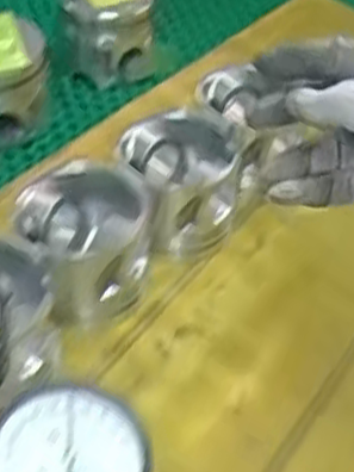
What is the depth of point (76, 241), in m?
0.56
